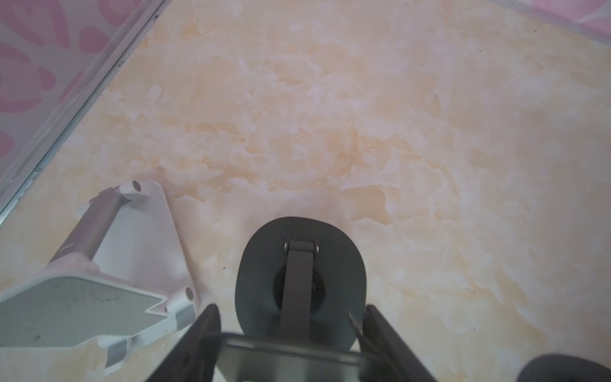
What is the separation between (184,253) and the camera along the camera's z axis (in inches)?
7.11

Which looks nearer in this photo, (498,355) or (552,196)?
(498,355)

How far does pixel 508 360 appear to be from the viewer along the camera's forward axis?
171 mm

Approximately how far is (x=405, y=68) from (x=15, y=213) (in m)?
0.367

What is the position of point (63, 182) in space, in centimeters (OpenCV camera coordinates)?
(-21.6, -0.7, 19.0)

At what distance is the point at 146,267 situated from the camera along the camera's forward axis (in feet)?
0.583

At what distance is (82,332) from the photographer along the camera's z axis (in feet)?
0.403

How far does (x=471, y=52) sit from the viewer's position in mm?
219

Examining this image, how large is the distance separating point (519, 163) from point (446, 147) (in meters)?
0.056

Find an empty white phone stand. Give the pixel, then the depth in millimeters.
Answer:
[74, 302], 99 millimeters

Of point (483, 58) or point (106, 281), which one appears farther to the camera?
point (483, 58)

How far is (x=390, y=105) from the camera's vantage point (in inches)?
8.19

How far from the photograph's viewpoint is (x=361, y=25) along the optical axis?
0.224m

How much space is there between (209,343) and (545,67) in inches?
12.45

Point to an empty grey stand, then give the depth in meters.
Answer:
(264, 265), 0.150 meters

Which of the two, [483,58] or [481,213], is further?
[483,58]

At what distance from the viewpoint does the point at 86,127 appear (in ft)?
0.658

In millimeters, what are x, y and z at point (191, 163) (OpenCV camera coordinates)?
(-100, -23, 195)

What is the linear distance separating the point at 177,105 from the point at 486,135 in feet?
0.891
